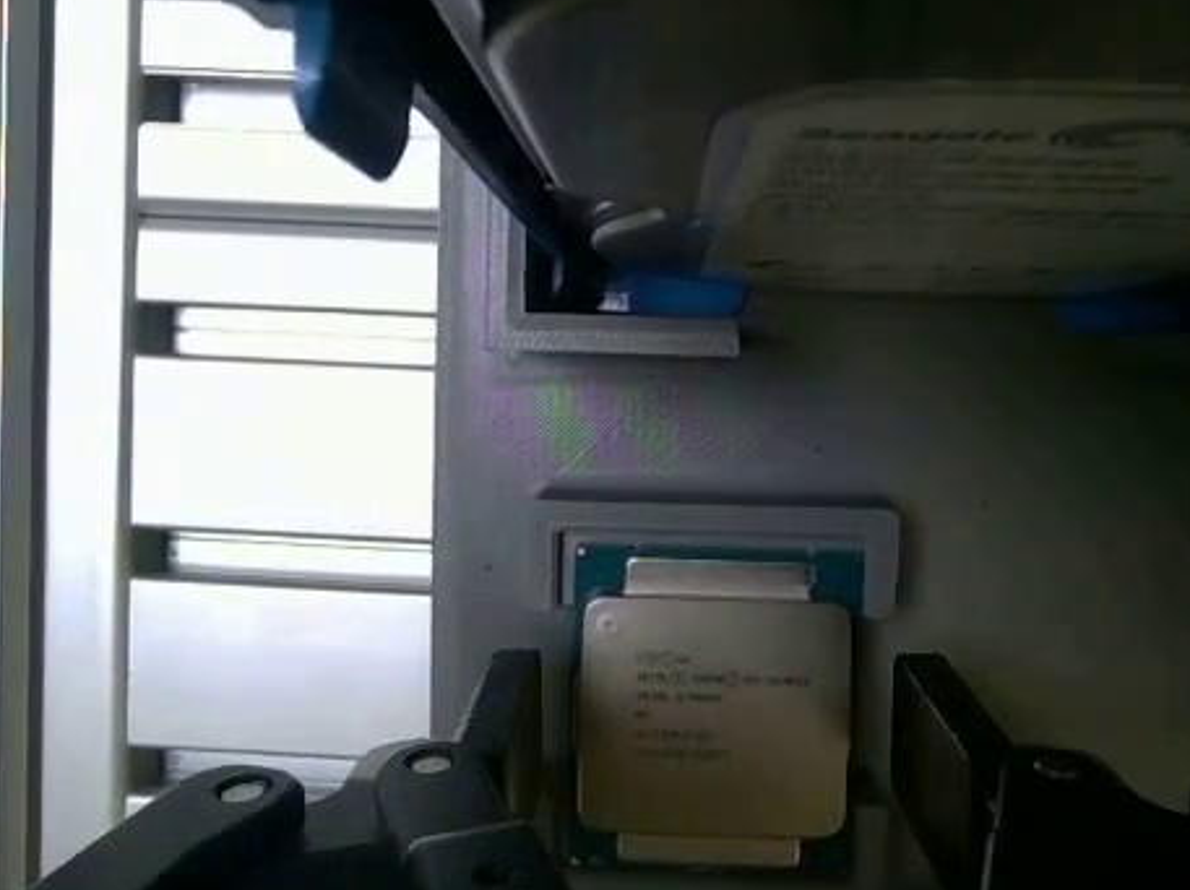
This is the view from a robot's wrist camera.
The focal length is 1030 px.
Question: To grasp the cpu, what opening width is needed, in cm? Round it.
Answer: 4 cm

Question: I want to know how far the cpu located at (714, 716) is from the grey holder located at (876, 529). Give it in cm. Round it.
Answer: 4 cm

